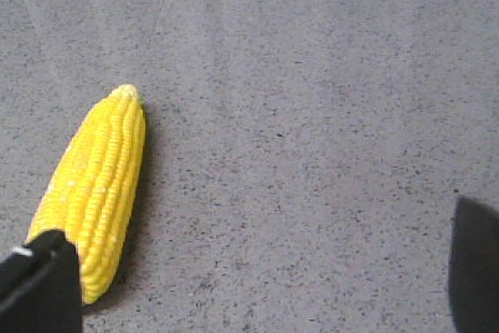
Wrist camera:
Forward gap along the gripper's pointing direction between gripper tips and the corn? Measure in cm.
about 20.8 cm
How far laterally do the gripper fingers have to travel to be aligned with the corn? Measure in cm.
left: 9.5 cm
